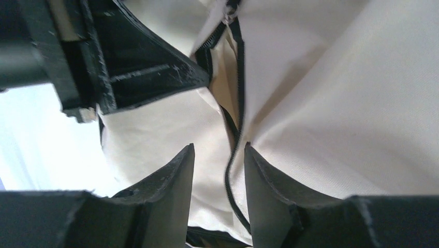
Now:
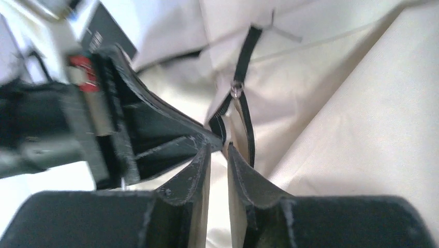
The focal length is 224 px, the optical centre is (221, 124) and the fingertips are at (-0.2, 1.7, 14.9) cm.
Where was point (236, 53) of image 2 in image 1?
out of view
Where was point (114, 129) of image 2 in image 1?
[83, 33]
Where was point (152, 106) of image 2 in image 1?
[130, 17]
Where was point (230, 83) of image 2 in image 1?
[222, 9]
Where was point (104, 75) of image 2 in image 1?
out of view
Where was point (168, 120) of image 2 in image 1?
[148, 40]
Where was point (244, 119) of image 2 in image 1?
[238, 52]
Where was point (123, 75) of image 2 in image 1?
out of view
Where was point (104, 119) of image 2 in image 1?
[70, 16]
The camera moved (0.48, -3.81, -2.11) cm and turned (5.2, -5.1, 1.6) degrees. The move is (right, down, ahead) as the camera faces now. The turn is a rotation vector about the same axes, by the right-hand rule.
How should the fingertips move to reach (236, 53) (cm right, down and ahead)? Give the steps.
Match in image 1: out of view, so can't triangulate
Depth ≈ 22.6 cm
Right of the camera = (x − centre x) × depth ÷ focal length = (236 − 221) × 22.6 ÷ 224 = 1.5 cm
Down from the camera = (y − centre y) × depth ÷ focal length = (53 − 124) × 22.6 ÷ 224 = -7.2 cm
Offset = (right, down, depth) − fingertips = (1.5, -7.2, 22.6) − (-0.2, 1.7, 14.9) = (1.7, -8.9, 7.7) cm
Between the fingers? no
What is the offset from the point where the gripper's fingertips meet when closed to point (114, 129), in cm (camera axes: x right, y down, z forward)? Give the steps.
Match in image 1: (83, 33)
Lens distortion: small
Corrected for the turn = (83, 33) rotated by (-5.2, 5.1, -1.6) degrees = (111, 63)
Parallax in y = 63 − 129 = -66 px
Pixels from centre = 63 − 124 = -61 px
Depth = (focal length × move down − pixels from centre × move ahead) ÷ parallax = (224 × (-3.81) − (-61) × (-2.11)) ÷ (-66) = (-853.44 − 128.71) ÷ (-66) = -982.15 ÷ (-66) = 14.9 cm
Right of the camera = (x − centre x) × depth ÷ focal length = (114 − 221) × 14.9 ÷ 224 = -7.1 cm
Down from the camera = (y − centre y) × depth ÷ focal length = (129 − 124) × 14.9 ÷ 224 = 0.3 cm
Offset = (right, down, depth) − fingertips = (-7.1, 0.3, 14.9) − (-0.2, 1.7, 14.9) = (-6.9, -1.4, 0.0) cm
Between the fingers? no
